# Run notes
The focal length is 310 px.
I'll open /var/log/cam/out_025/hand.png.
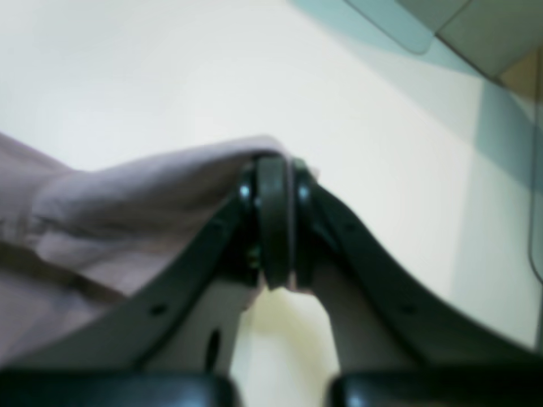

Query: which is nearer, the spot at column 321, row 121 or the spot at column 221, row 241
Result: the spot at column 221, row 241
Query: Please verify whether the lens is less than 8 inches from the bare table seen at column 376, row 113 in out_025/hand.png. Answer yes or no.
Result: no
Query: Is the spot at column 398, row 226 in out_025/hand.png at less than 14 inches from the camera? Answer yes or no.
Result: yes
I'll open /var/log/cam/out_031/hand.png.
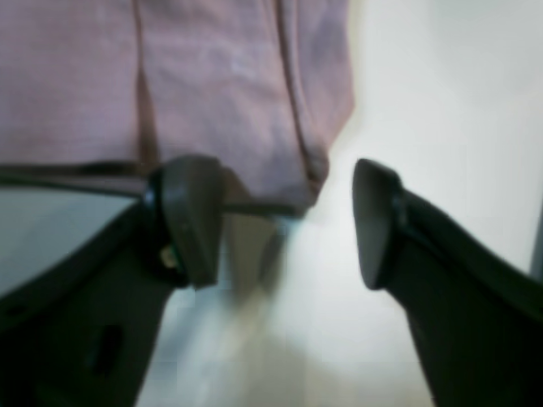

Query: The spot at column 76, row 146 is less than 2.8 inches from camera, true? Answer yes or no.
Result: no
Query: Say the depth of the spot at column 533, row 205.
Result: 6.1 inches
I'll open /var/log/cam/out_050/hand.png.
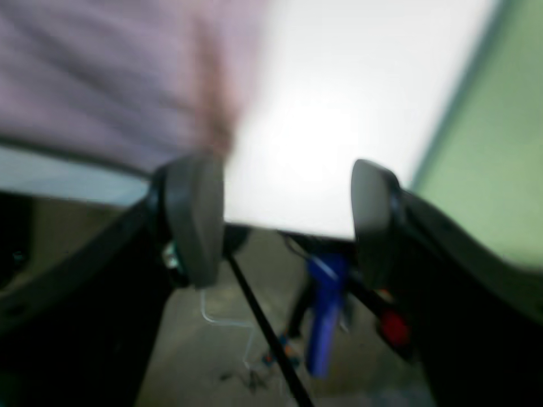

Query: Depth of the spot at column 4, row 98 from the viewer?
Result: 4.6 inches
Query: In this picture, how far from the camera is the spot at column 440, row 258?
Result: 2.6 inches
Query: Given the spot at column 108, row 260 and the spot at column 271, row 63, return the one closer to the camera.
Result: the spot at column 108, row 260
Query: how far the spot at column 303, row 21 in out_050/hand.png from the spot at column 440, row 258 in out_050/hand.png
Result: 5.0 inches
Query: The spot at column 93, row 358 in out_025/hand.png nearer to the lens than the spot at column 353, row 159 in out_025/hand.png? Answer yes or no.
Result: yes
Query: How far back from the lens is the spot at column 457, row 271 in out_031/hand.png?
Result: 2.4 inches
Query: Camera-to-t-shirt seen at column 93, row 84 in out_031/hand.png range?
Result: 4.4 inches
